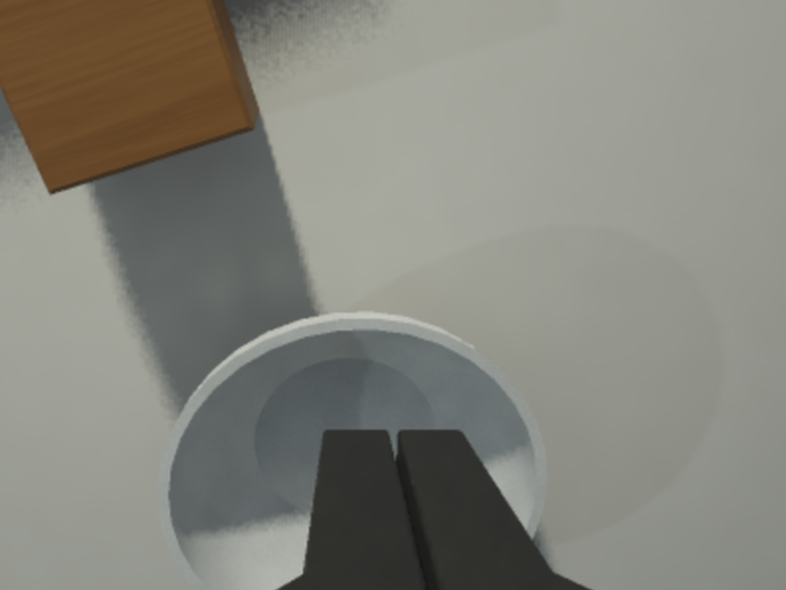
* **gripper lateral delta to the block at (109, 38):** left 5.1 centimetres
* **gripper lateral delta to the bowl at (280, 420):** left 2.2 centimetres
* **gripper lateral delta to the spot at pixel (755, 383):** right 13.2 centimetres
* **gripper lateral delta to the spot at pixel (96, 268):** left 7.3 centimetres
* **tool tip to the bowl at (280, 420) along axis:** 12.7 centimetres
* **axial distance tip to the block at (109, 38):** 6.9 centimetres
